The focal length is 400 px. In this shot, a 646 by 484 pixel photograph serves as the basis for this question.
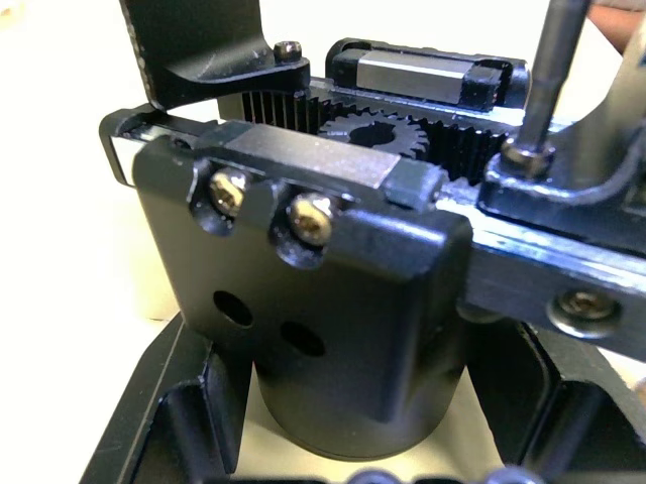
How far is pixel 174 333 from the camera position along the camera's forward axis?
0.216 feet

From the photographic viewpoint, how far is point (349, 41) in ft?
0.238

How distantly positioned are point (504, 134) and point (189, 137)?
4.7cm

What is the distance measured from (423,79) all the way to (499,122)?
0.014 meters

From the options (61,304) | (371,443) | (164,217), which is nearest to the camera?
(164,217)

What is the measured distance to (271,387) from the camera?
7.2cm

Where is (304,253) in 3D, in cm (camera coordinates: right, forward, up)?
(-0.2, 4.9, -0.2)

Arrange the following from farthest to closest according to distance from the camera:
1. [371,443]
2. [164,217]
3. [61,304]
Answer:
[61,304]
[371,443]
[164,217]

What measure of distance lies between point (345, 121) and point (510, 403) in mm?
55

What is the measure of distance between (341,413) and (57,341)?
7.6 cm

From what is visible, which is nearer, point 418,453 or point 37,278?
point 418,453

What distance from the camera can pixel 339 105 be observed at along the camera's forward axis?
2.62 inches

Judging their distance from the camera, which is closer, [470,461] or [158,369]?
[158,369]

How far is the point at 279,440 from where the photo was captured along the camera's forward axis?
0.085 m

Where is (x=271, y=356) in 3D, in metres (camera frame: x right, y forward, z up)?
(-0.008, 0.057, -0.017)

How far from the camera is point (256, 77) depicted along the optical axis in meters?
0.068

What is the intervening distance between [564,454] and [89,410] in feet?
0.301

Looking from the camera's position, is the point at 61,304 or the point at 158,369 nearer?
the point at 158,369

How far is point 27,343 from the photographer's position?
0.316 ft

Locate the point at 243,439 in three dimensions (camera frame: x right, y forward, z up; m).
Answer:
(-0.017, 0.085, -0.044)

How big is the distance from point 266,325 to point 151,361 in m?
0.022

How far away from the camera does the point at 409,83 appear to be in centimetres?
6.6

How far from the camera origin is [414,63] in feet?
0.218
